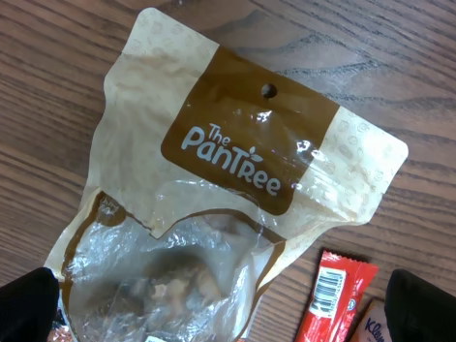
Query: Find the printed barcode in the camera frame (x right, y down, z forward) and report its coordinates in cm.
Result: (6.8, 6.1, 18.8)
